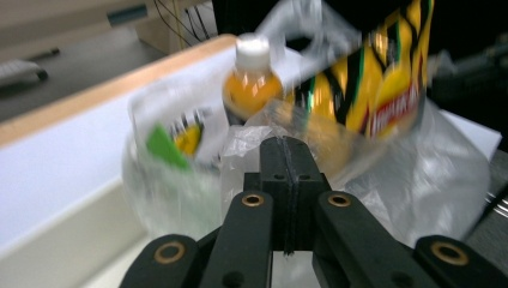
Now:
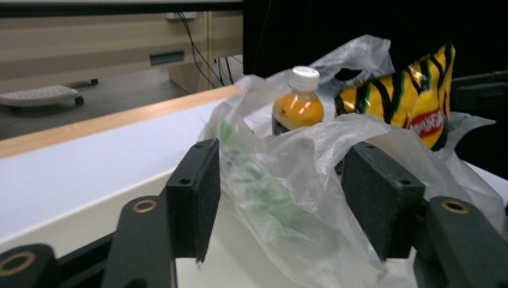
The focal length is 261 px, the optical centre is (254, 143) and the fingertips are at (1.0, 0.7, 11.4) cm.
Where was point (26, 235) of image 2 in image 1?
out of view
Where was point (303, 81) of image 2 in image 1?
[249, 60]
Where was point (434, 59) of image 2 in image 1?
[406, 15]
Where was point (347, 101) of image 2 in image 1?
[286, 102]
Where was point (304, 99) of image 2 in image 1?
[257, 76]
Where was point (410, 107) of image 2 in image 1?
[372, 92]
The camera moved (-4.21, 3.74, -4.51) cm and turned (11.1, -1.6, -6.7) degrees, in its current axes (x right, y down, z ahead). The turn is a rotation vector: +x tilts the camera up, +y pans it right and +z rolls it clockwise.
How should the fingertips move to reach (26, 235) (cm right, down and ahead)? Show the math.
In image 1: out of view, so can't triangulate
Depth by eye ~ 18.8 cm
Right of the camera = (x - centre x) * depth / focal length = (26 - 254) * 18.8 / 261 = -16.4 cm
Down from the camera = (y - centre y) * depth / focal length = (235 - 143) * 18.8 / 261 = 6.6 cm
Offset = (right, down, depth) - fingertips = (-16.4, 6.6, 18.8) - (1.0, 0.7, 11.4) = (-17.4, 5.9, 7.4) cm
Between the fingers? no
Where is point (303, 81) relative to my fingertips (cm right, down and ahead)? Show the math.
In image 1: (249, 60)
Lens distortion: small
Corrected for the turn = (249, 60) rotated by (-11.1, 1.6, 6.7) degrees = (263, 113)
Parallax in x = 263 - 303 = -40 px
Pixels from centre = 263 - 254 = 9 px
Depth = (focal length * move right - pixels from centre * move ahead) / parallax = (261 * (-4.21) - 9 * (-4.51)) / (-40) = (-1098.81 - (-40.59)) / (-40) = -1058.22 / (-40) = 26.5 cm
Right of the camera ~ 5.1 cm
Down from the camera ~ -6.4 cm
Offset = (right, down, depth) - fingertips = (5.1, -6.4, 26.5) - (1.0, 0.7, 11.4) = (4.1, -7.1, 15.1) cm
Between the fingers? no
